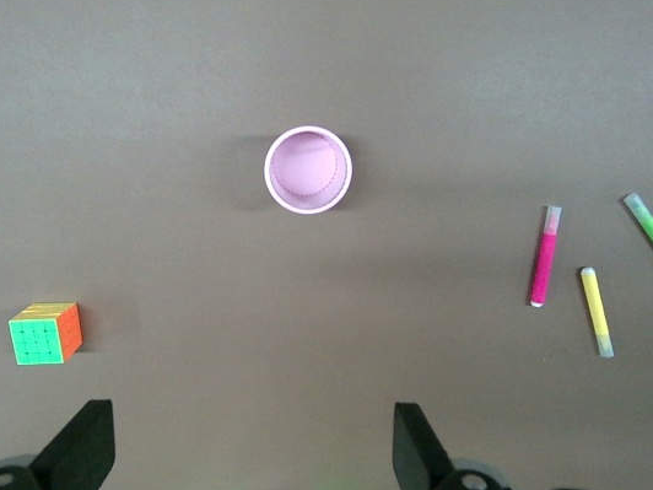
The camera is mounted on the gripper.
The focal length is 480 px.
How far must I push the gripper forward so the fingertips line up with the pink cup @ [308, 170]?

Around 16.2 in

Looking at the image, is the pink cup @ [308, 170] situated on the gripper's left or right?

Right

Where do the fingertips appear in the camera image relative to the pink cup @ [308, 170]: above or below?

Below

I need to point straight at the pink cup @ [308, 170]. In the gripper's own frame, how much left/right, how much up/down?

Right: 1.5 in; up: 4.9 in

